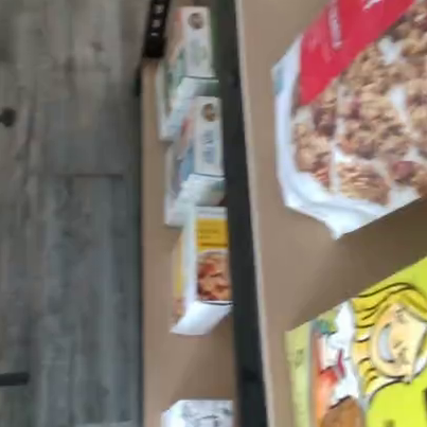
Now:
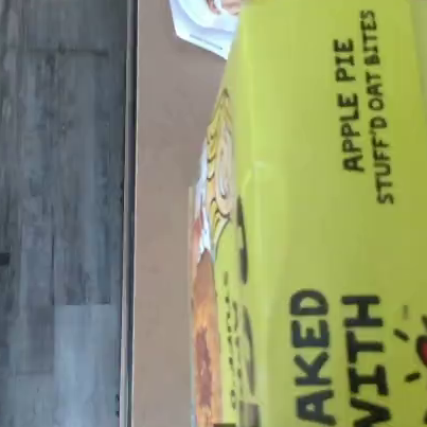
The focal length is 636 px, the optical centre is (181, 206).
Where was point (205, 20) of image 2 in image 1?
[316, 197]
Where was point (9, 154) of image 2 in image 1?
[29, 273]
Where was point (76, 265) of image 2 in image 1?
[95, 382]
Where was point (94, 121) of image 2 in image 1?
[110, 240]
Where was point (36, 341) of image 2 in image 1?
out of view
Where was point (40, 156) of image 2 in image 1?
[60, 274]
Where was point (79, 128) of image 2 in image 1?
[97, 247]
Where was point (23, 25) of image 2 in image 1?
[44, 153]
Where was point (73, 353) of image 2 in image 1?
out of view
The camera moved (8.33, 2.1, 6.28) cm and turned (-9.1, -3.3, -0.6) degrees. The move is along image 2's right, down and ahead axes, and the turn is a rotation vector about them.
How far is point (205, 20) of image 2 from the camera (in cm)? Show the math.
Match in image 1: (316, 197)
Lens distortion: small
Without the rotation = (316, 197) rotated by (9.1, 3.3, 0.6) degrees = (358, 96)
Parallax in x = 358 − 205 = 153 px
Pixels from centre = 358 − 181 = 177 px
Depth = (focal length × move right − pixels from centre × move ahead) ÷ parallax = (636 × 8.33 − 177 × 6.28) ÷ 153 = (5297.88 − 1111.56) ÷ 153 = 4186.32 ÷ 153 = 27.4 cm
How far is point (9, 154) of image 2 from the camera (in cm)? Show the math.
Match in image 1: (29, 273)
Lens distortion: small
Without the rotation = (29, 273) rotated by (9.1, 3.3, 0.6) degrees = (68, 170)
Parallax in x = 68 − 9 = 59 px
Pixels from centre = 68 − 181 = -113 px
Depth = (focal length × move right − pixels from centre × move ahead) ÷ parallax = (636 × 8.33 − (-113) × 6.28) ÷ 59 = (5297.88 − (-709.64)) ÷ 59 = 6007.52 ÷ 59 = 101.8 cm
